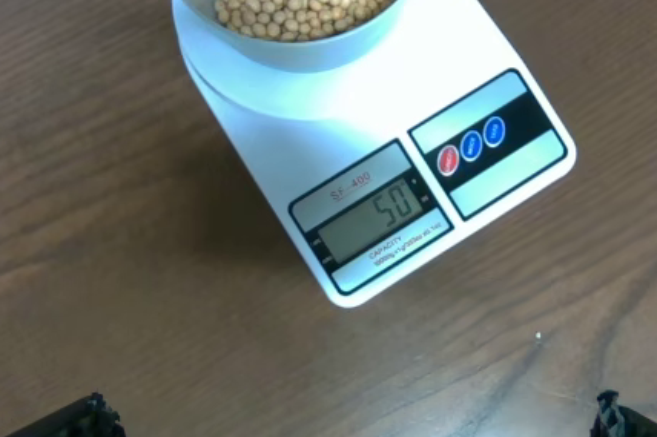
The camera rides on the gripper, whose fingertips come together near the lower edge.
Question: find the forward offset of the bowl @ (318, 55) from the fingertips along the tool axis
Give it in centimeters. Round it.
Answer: 16

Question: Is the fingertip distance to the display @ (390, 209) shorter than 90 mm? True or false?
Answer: false

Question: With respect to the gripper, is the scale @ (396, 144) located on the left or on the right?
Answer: right

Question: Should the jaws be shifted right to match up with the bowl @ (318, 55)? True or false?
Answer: false

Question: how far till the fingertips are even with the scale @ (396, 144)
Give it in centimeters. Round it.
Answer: 19

